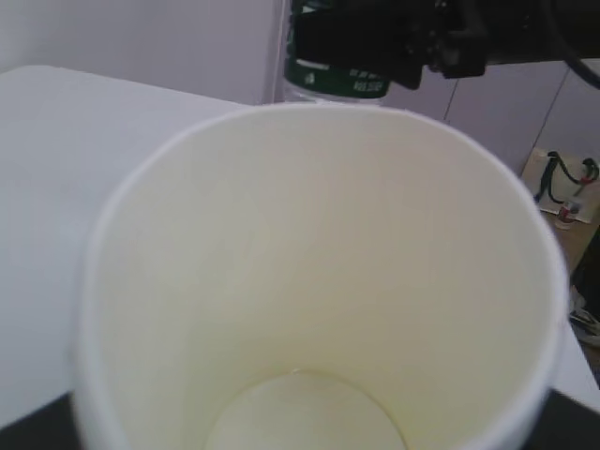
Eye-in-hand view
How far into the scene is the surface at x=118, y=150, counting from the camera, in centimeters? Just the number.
43.1
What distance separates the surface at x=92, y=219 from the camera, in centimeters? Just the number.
33.5
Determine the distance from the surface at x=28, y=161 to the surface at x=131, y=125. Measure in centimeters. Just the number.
11.7
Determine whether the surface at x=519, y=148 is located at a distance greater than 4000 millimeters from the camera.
nope
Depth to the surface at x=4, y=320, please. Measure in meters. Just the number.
0.249
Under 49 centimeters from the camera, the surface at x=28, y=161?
yep
